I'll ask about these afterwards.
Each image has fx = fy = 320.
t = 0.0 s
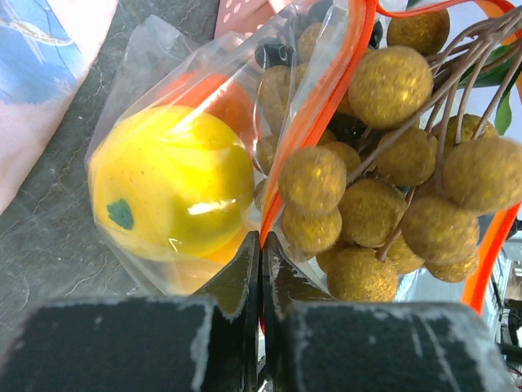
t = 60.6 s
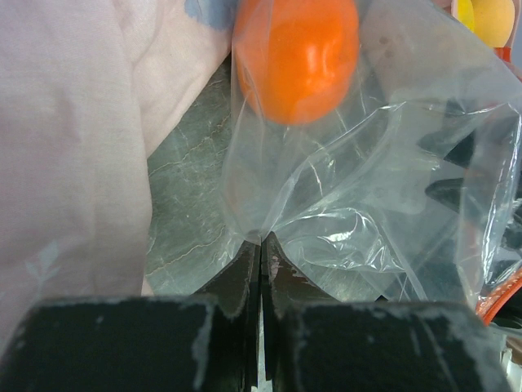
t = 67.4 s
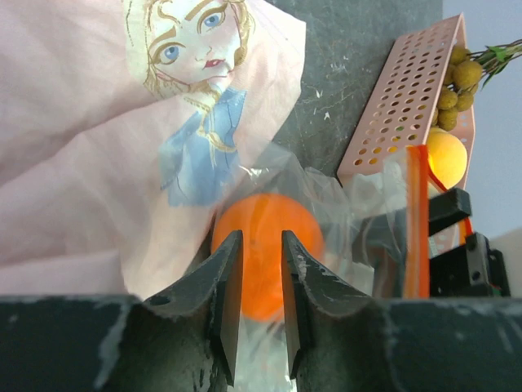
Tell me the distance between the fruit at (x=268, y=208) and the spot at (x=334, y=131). Looks like 164 mm.
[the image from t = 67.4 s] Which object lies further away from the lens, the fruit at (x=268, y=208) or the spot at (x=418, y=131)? The spot at (x=418, y=131), it's more distant.
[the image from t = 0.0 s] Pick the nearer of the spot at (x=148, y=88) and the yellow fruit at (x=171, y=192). Closer: the yellow fruit at (x=171, y=192)
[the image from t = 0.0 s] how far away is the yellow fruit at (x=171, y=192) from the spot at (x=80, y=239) Straight line: 109 mm.
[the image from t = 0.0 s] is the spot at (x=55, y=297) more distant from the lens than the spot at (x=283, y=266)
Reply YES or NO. YES
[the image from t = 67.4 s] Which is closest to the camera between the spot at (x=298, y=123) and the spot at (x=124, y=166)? The spot at (x=124, y=166), I think.
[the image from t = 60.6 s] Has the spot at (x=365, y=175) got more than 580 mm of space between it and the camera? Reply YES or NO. NO
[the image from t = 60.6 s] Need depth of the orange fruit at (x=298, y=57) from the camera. The orange fruit at (x=298, y=57) sits about 167 mm away.
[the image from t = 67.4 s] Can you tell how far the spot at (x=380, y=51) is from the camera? I'd estimate 416 mm.
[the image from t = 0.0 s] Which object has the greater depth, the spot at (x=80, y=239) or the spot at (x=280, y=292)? The spot at (x=80, y=239), by depth.
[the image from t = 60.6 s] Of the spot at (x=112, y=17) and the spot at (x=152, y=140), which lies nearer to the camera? Should be the spot at (x=112, y=17).
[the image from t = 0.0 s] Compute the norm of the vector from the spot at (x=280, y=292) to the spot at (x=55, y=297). Just about 178 mm.
